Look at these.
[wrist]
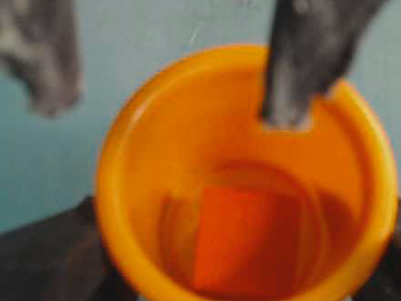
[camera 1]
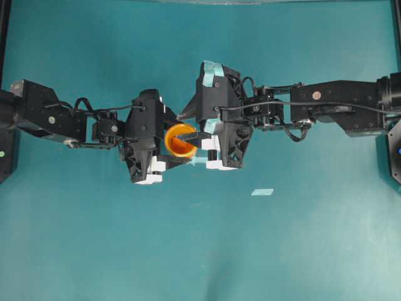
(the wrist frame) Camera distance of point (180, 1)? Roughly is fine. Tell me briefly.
It's 25 cm away.

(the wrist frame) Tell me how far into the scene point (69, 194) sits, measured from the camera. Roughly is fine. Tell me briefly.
That's 22 cm.

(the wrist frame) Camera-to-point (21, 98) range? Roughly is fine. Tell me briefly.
Estimated at 24 cm.

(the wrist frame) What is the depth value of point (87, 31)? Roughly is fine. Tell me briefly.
I'd estimate 25 cm.

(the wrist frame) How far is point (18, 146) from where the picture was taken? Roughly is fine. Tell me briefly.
Somewhere near 23 cm.

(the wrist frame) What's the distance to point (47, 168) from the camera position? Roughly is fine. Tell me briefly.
It's 23 cm away.

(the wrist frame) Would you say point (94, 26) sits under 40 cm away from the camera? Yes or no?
Yes

